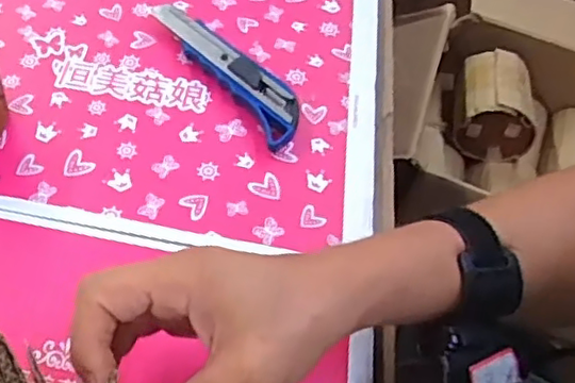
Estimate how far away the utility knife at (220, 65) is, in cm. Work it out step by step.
Opposite edges: (166, 4), (290, 143)
Physical span across the line of sight ≈ 14.6 cm
Span in pixels = √((290 − 166)² + (143 − 4)²) = 186 px
Focal length ≈ 650 px
Distance = focal length × physical span / span in pixels = 650 × 14.6 / 186 = 51.0 cm
